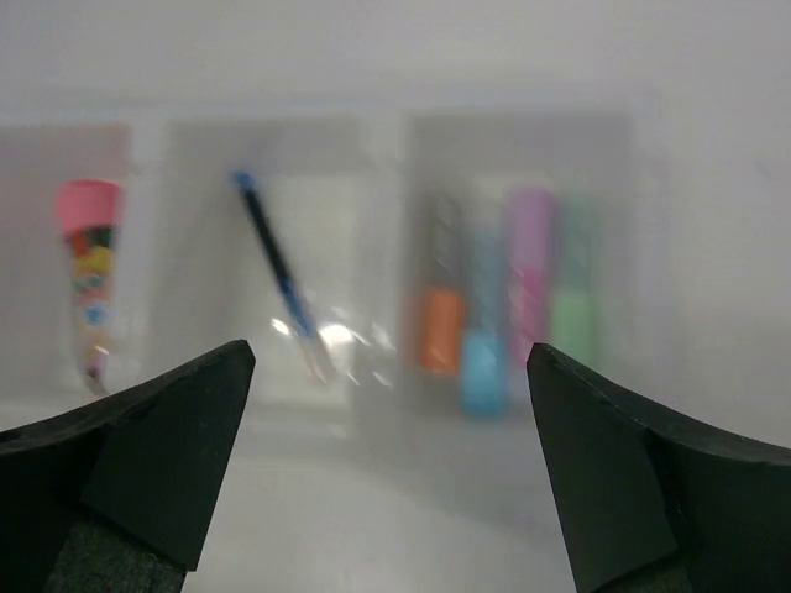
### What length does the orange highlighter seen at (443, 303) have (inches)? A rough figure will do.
Approximately 4 inches.

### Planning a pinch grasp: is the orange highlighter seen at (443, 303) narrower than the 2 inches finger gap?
Yes.

